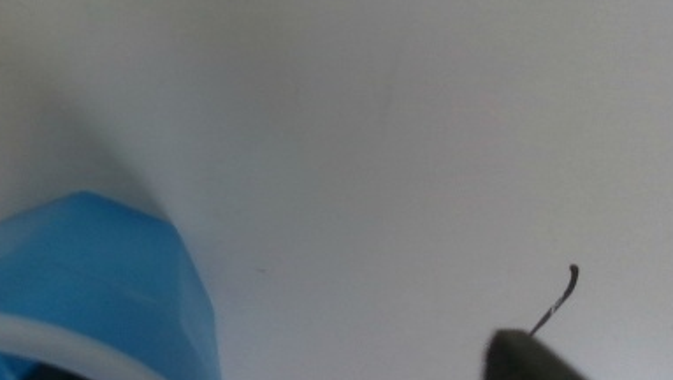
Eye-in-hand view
Question: Judging from the image, how far is the spot at pixel (134, 263) from the cup at (81, 282) in m?
Answer: Approximately 0.012m

Question: How much distance separates the camera from the cup at (81, 282) in m?
Answer: Approximately 0.127m

Question: Is the spot at pixel (14, 363) less than 0.068m out from the lens? True or false?
Answer: False

Question: Give the depth of the spot at pixel (528, 189) relative to the camera. (Unit: m)
Answer: Approximately 0.156m

Question: 0.3m — is the spot at pixel (134, 263) closer than that to the camera? True or false?
Answer: True

Question: Camera distance of the spot at pixel (21, 305) in m?
Answer: Approximately 0.122m

